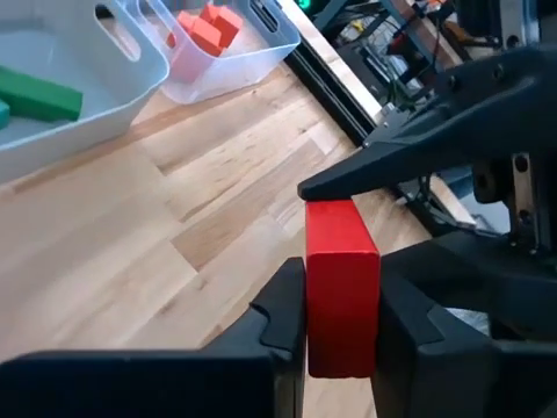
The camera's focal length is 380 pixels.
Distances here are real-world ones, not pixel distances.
Between the point at 484,129 and the point at 255,339, the distance is four inches.
Between the point at 491,102 and the point at 181,197, the distance is twelve inches.
Between the point at 449,40 and the point at 110,173, the distance is sixty-one inches.
The estimated depth of the point at 287,206 from the camera is eighteen inches.
The extra depth of the point at 449,40 over the point at 255,339 is fifty-five inches.
The point at 491,102 lies at roughly four inches from the camera.
From the lens, the point at 110,173 is about thirteen inches away.
Measured from the camera, the point at 484,129 is five inches away.
